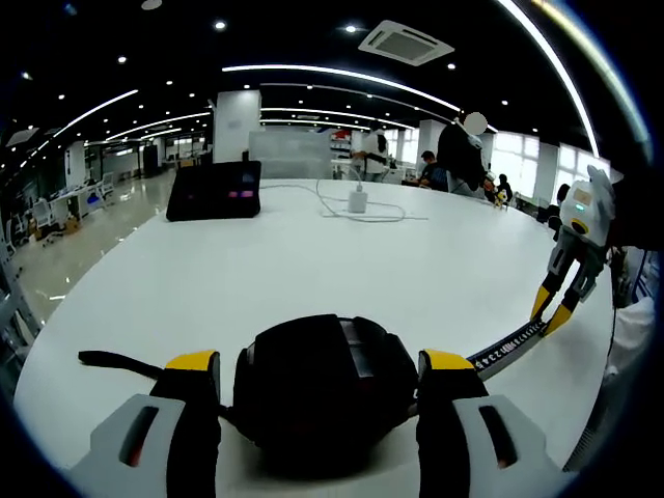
What depth does the camera see the spot at pixel 195,130 at?
=> That's 4431mm.
Based on this photo, what's the distance between the spot at pixel 227,371 and the black tape measure case at 323,389?
=> Close to 124mm.
Depth check: which is nearer the camera, the black tape measure case at 323,389 or the spot at pixel 227,371?
=> The black tape measure case at 323,389 is the nearer one.
Give me the depth of the spot at pixel 304,295.
=> I'd estimate 241mm.
Can you tell if the spot at pixel 459,271 is closer to the camera than the spot at pixel 236,156?
=> Yep
Relative to the camera, is the spot at pixel 300,123 farther off than the spot at pixel 260,135?
=> Yep
